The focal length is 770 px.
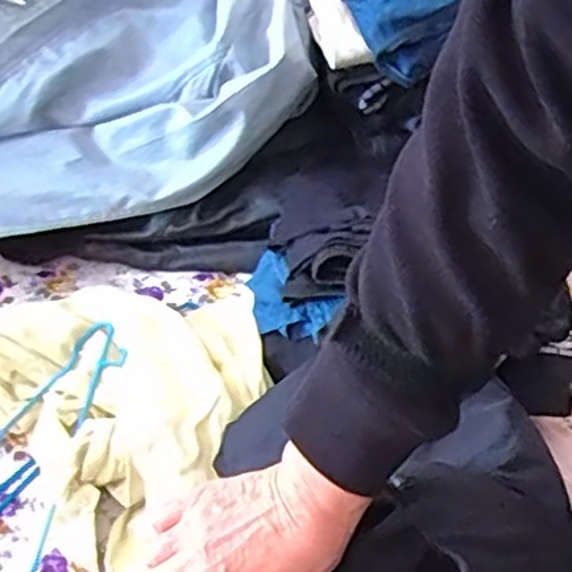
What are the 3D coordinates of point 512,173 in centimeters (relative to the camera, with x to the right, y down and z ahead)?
(10.0, -5.0, 32.9)

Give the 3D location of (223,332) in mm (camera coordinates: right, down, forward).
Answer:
(-66, 53, 865)

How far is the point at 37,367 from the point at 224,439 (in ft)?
0.756

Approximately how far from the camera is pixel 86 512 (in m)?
0.749

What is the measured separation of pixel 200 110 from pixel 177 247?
166mm

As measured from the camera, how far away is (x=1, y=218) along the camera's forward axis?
0.922 metres

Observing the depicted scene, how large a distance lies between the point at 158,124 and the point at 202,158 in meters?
0.068

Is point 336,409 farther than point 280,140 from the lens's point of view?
No

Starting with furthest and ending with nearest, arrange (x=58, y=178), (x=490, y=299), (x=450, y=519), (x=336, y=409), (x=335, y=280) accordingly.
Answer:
(x=58, y=178) > (x=335, y=280) > (x=450, y=519) > (x=336, y=409) > (x=490, y=299)

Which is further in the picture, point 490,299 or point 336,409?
point 336,409

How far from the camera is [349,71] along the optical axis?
0.928 meters

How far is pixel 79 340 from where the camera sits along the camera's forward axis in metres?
0.850

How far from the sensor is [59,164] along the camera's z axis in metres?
0.930

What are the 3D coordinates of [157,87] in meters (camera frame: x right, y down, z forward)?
(-0.151, -0.239, 0.956)

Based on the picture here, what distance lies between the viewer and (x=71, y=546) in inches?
29.45

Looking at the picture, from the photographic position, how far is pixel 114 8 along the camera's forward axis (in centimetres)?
99.7

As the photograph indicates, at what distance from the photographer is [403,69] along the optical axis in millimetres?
865

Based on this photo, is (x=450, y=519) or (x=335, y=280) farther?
(x=335, y=280)

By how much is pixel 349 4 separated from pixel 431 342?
60.9cm

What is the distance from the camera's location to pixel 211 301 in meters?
0.930

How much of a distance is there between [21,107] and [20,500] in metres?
0.448

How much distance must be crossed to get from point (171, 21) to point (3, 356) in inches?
18.22

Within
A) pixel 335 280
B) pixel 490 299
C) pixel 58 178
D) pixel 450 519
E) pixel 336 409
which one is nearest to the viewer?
pixel 490 299
